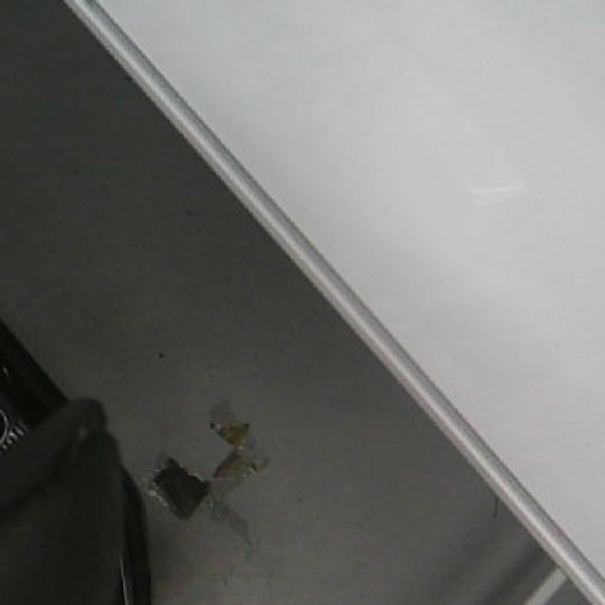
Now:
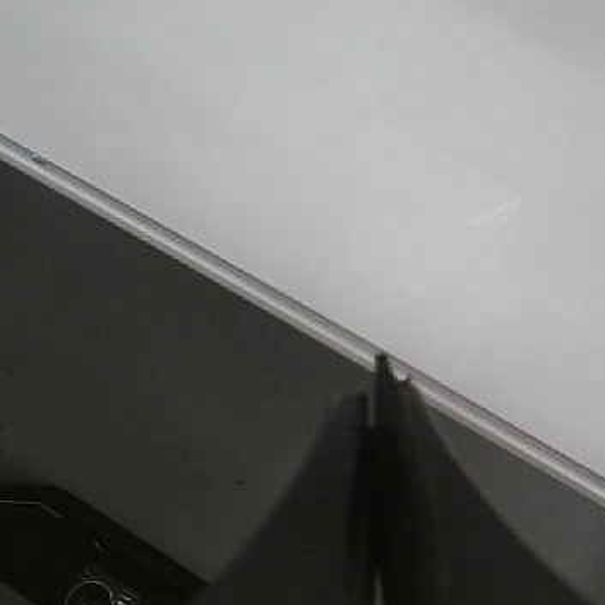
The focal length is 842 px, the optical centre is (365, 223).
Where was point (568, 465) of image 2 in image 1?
[510, 482]
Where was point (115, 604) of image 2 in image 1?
[7, 433]
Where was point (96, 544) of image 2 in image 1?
[5, 369]
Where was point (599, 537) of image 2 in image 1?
[477, 516]
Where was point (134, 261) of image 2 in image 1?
[125, 106]
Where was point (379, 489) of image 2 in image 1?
on the gripper
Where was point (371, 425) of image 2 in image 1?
on the gripper
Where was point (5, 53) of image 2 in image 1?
out of view
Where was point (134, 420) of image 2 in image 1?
[77, 262]
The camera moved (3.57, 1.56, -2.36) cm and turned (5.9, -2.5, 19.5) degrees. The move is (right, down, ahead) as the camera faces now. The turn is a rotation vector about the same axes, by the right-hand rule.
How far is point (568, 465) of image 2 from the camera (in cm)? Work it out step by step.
Match in image 1: (510, 482)
Lens distortion: small
With the camera's turn undone = (510, 482) rotated by (-5.9, 2.5, -19.5) degrees = (650, 508)
Parallax in x = 650 - 568 = 82 px
Pixels from centre = 650 - 365 = 285 px
Depth = (focal length * move right - pixels from centre * move ahead) / parallax = (842 * 3.57 - 285 * (-2.36)) / 82 = (3005.94 - (-672.6)) / 82 = 3678.54 / 82 = 44.9 cm
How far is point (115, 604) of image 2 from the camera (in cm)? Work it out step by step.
Match in image 1: (7, 433)
Lens distortion: small
With the camera's turn undone = (7, 433) rotated by (-5.9, 2.5, -19.5) degrees = (143, 628)
Parallax in x = 143 - 115 = 28 px
Pixels from centre = 143 - 365 = -222 px
Depth = (focal length * move right - pixels from centre * move ahead) / parallax = (842 * 3.57 - (-222) * (-2.36)) / 28 = (3005.94 - 523.92) / 28 = 2482.02 / 28 = 88.6 cm
